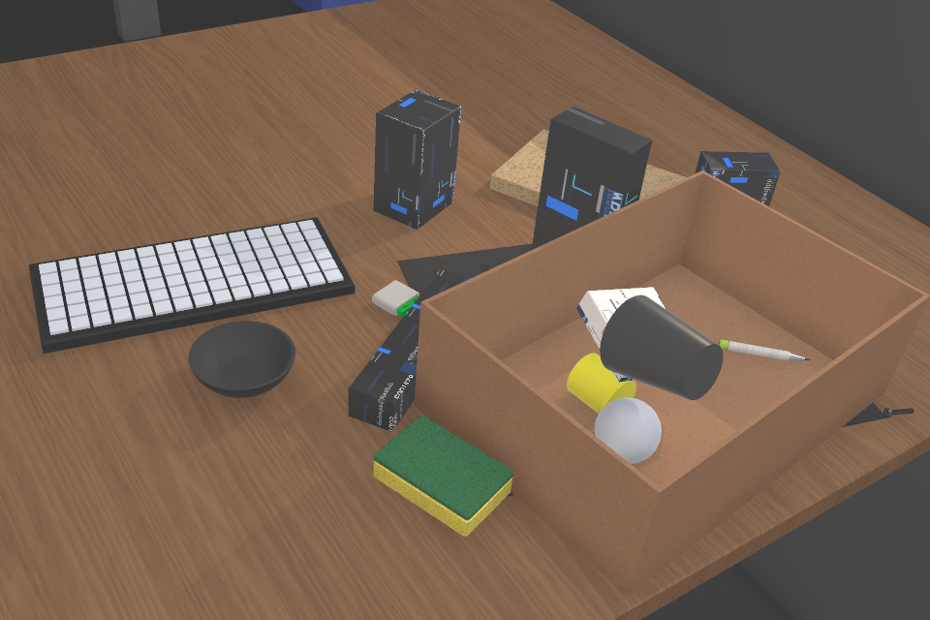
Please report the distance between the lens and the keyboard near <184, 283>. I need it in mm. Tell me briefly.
Around 992 millimeters.
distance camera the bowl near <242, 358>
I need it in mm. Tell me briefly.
It's roughly 931 millimeters from the lens.
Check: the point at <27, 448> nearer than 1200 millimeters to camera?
Yes.
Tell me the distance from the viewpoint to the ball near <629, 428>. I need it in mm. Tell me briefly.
830 millimeters.
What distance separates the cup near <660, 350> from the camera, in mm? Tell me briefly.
The cup near <660, 350> sits about 791 millimeters away.
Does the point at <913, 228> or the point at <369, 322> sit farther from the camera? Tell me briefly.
The point at <913, 228> sits farther back.
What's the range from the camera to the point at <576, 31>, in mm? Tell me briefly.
Estimated at 1603 millimeters.
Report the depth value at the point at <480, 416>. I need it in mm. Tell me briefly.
Around 826 millimeters.
